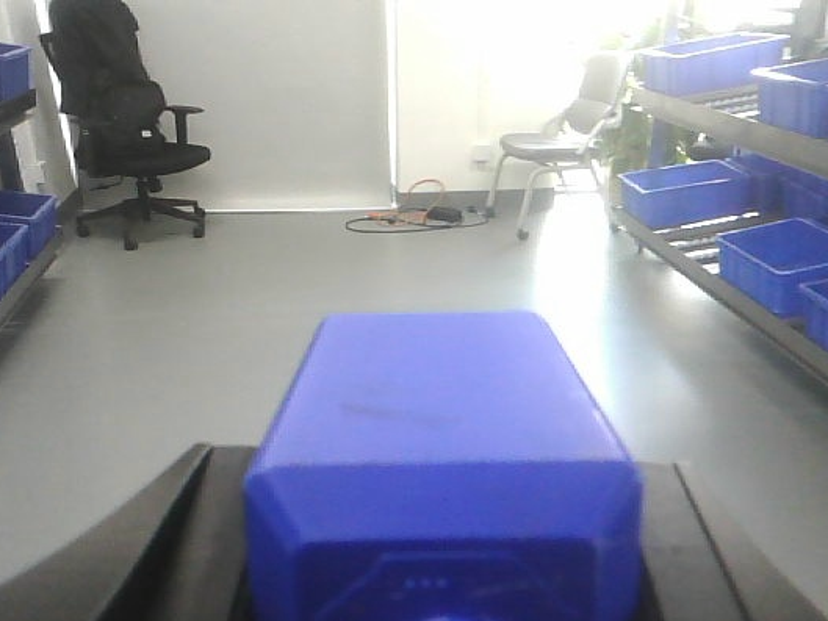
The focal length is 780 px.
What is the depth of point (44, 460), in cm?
198.9
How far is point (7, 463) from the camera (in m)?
1.98
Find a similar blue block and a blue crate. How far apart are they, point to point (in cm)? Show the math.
Similar blue block: at (445, 488), depth ≈ 8.0 cm
Blue crate: at (786, 251), depth ≈ 256.5 cm
Difference across the image ≈ 124.0 cm
Depth difference = 256.5 - 8.0 = 248.5 cm
Total distance = √(difference across the image² + depth difference²) = √(124.0² + 248.5²) = 277.7 cm
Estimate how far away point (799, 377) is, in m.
2.36
